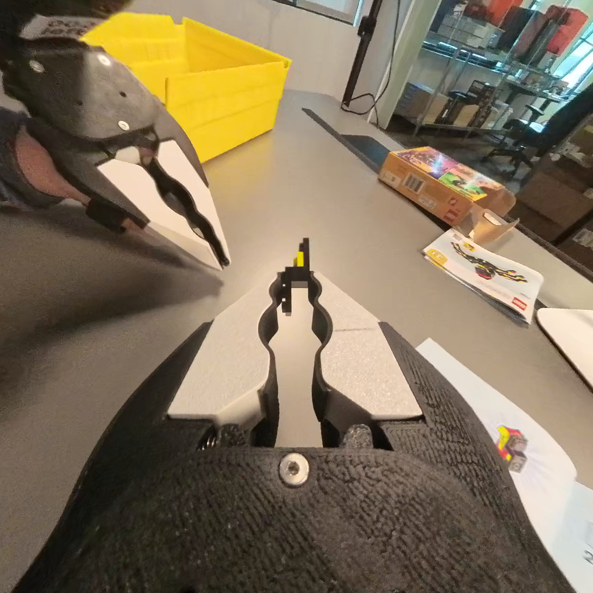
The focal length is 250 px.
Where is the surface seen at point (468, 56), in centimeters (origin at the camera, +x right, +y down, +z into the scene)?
(226.4, -314.4, 326.6)

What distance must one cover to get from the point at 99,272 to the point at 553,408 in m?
0.411

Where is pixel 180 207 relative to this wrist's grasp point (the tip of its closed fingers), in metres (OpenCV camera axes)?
(-0.098, -0.062, 0.058)

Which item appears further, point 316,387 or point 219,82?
point 219,82

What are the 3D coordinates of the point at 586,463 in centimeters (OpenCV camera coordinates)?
(22.8, 13.1, 19.6)

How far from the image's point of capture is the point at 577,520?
16.3cm

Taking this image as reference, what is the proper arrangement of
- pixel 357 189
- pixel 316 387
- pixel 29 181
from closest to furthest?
1. pixel 316 387
2. pixel 29 181
3. pixel 357 189

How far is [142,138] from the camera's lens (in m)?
0.178

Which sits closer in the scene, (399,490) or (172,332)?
(399,490)

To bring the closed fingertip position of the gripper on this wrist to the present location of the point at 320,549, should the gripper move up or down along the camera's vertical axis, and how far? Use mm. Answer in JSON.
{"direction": "down", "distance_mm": 55}

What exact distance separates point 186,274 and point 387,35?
3615 millimetres

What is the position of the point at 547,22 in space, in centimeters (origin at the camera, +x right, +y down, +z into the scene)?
(297.3, -324.8, 294.8)

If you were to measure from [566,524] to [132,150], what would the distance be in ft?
1.282

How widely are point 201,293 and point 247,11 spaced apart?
121.13 inches

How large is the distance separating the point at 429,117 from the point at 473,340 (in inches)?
152.36

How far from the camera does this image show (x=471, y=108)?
10.829 ft

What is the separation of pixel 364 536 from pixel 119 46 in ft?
1.892

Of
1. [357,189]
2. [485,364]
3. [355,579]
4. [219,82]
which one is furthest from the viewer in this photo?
[357,189]

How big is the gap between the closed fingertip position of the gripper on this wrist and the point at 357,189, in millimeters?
315

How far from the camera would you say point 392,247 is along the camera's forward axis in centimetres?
32.4

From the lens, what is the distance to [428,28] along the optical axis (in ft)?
8.179

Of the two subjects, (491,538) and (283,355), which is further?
(283,355)

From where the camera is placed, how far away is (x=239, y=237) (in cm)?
27.1

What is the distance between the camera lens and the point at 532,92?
3.634 m

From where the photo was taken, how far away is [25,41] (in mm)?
135

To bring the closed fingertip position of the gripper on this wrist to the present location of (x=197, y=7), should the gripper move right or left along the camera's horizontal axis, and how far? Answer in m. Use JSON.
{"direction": "left", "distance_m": 0.780}

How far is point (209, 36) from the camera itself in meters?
0.428
